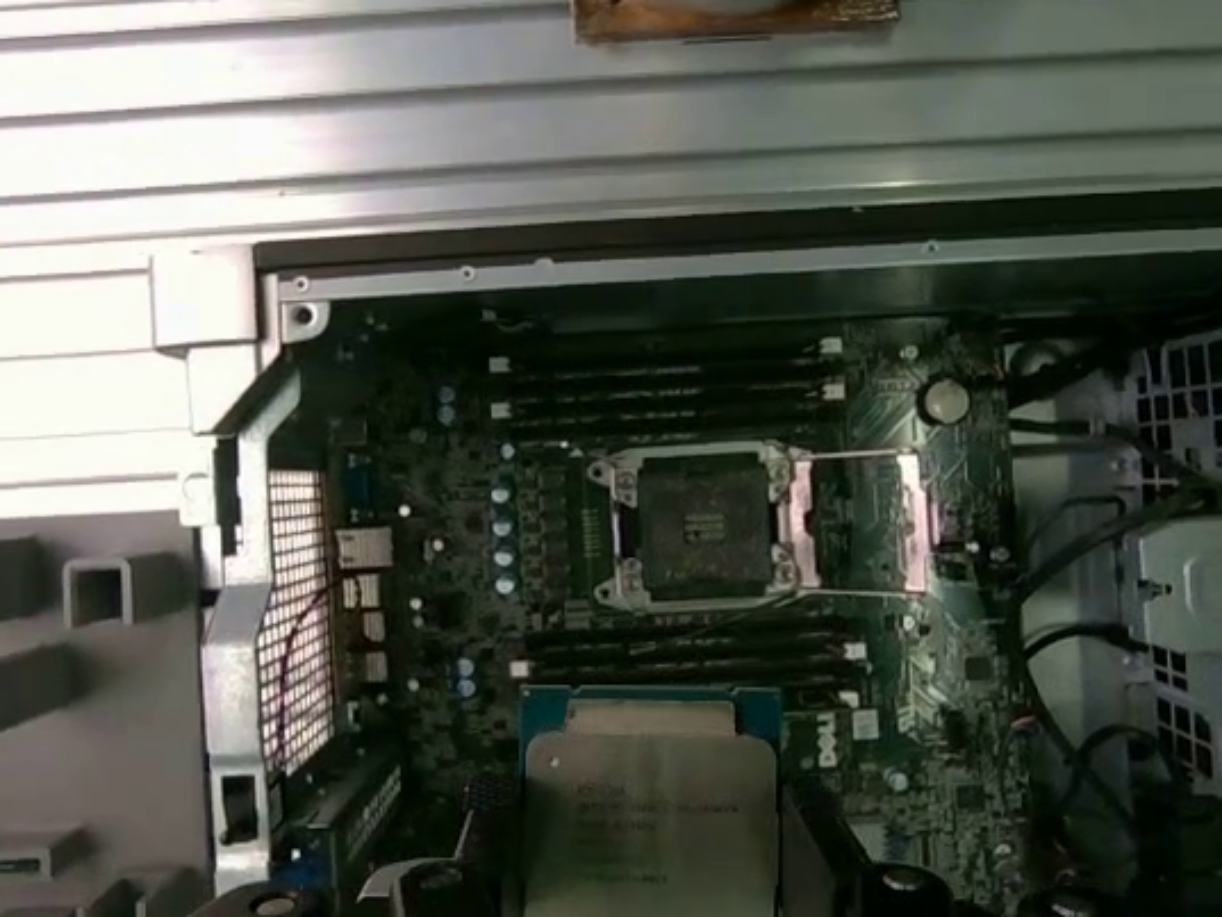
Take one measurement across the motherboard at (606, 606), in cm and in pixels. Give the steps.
Actual size ≈ 29.0 cm
Edges: (343, 600), (991, 615)
Apparent size = √((991 − 343)² + (615 − 600)²) = 648 px
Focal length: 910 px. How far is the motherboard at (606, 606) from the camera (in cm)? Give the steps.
Depth = focal length × actual size / apparent size = 910 × 29.0 / 648 = 40.7 cm
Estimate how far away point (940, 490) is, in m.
0.41
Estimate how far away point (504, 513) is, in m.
0.41
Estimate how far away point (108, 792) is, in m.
0.43
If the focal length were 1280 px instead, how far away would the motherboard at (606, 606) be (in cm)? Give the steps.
Depth = focal length × actual size / apparent size = 1280 × 29.0 / 648 = 57.3 cm
